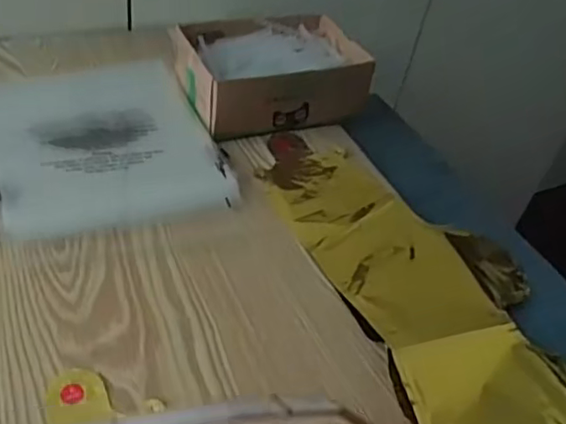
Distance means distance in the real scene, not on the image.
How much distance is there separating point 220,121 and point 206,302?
0.22m

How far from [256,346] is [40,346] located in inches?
6.17

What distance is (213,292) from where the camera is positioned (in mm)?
493

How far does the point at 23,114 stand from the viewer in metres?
0.61

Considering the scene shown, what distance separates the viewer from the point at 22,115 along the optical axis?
0.61 meters

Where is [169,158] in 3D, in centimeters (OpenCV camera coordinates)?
(-11.1, -5.2, 59.9)

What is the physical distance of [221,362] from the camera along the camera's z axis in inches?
17.57

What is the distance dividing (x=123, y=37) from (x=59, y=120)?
0.755 ft

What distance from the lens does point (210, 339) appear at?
459 mm

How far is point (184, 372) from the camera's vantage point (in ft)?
1.42

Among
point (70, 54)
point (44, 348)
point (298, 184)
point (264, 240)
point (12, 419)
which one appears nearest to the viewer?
point (12, 419)

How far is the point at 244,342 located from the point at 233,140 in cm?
25.3

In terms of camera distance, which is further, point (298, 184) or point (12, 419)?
point (298, 184)

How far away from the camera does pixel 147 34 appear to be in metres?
0.81

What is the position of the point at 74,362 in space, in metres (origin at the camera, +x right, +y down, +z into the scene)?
(-0.147, 0.106, 0.424)

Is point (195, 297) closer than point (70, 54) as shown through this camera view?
Yes

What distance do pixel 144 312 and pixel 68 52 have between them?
42.8 cm

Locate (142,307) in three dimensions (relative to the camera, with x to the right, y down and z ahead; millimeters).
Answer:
(-109, 74, 470)

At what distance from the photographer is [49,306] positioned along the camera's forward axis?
1.500ft

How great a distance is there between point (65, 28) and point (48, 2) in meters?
0.04

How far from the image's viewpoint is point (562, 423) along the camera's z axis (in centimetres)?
44.9

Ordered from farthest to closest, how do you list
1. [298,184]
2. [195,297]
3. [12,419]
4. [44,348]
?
[298,184] → [195,297] → [44,348] → [12,419]

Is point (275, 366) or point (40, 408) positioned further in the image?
point (275, 366)
